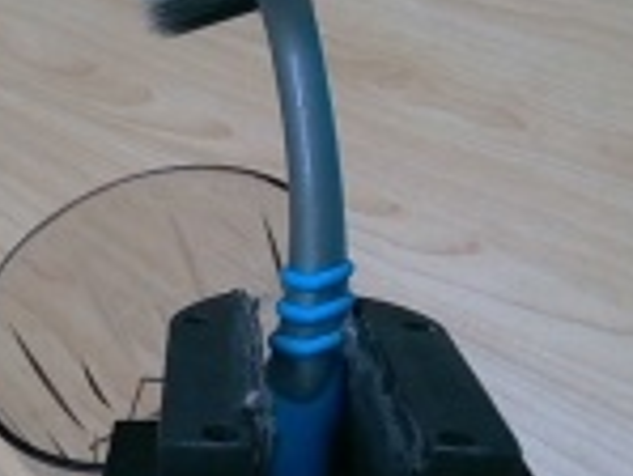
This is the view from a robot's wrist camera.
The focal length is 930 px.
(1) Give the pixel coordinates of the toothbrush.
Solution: (312, 206)
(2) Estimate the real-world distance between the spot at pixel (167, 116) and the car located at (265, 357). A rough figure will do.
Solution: The camera can't see the car from here.
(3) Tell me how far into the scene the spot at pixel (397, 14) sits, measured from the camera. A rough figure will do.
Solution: It's roughly 410 millimeters from the lens.
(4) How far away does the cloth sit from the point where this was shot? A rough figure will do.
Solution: No cloth in view, so I can't say.
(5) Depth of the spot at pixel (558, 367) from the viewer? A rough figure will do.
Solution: I'd estimate 272 millimeters.
